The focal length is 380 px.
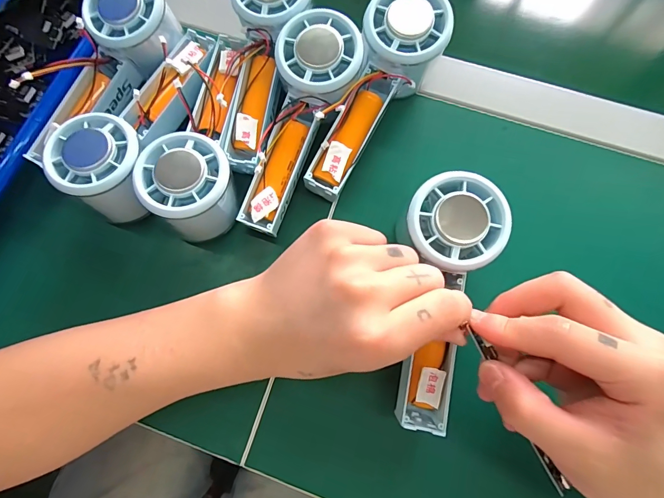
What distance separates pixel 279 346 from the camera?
20.2cm

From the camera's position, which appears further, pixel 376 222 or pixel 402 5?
pixel 376 222

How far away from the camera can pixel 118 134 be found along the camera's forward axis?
0.768 feet

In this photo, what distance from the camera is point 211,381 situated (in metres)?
0.21

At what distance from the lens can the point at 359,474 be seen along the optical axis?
0.26 meters

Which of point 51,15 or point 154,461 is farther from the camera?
point 154,461

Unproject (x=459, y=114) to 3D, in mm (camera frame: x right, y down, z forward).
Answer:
(107, -115, 322)

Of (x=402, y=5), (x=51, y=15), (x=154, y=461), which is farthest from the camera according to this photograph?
(x=154, y=461)

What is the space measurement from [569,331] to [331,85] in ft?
0.63

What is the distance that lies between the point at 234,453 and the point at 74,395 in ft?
0.34

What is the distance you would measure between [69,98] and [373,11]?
8.79 inches

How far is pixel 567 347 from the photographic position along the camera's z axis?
0.18 meters

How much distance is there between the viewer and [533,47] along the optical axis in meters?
1.02

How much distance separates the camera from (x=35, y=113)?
25.9 cm

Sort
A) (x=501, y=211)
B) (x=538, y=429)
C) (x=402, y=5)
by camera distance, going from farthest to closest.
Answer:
(x=402, y=5), (x=501, y=211), (x=538, y=429)

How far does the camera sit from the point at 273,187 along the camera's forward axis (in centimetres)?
25.5

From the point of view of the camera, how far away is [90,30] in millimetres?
241

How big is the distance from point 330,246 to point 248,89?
14.8 cm

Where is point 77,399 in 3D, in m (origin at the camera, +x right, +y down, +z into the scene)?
(-0.145, 0.085, 0.207)

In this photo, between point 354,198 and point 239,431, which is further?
point 354,198

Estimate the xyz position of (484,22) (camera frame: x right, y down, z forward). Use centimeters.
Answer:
(40.5, -60.6, 101.1)

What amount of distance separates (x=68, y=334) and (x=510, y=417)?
251mm

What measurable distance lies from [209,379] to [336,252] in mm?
103
